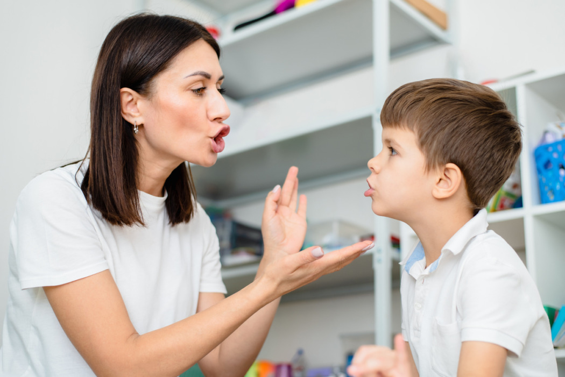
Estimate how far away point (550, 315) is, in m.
1.235
